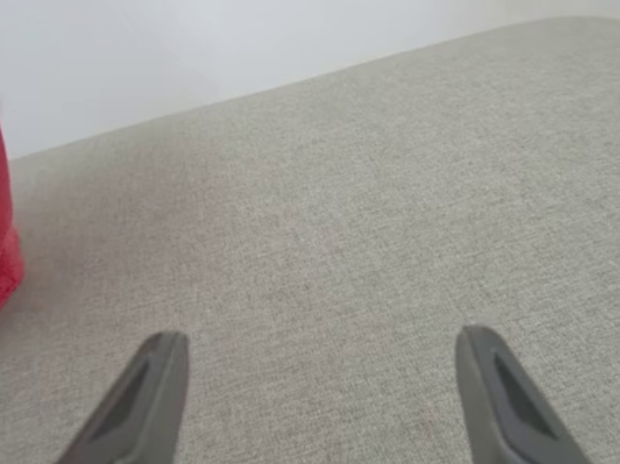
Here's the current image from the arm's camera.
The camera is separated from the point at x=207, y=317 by 243 mm.
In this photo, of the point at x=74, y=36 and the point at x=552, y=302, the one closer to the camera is the point at x=552, y=302.
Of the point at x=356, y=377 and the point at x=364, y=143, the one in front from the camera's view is the point at x=356, y=377.
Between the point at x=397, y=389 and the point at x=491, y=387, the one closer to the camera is the point at x=491, y=387.
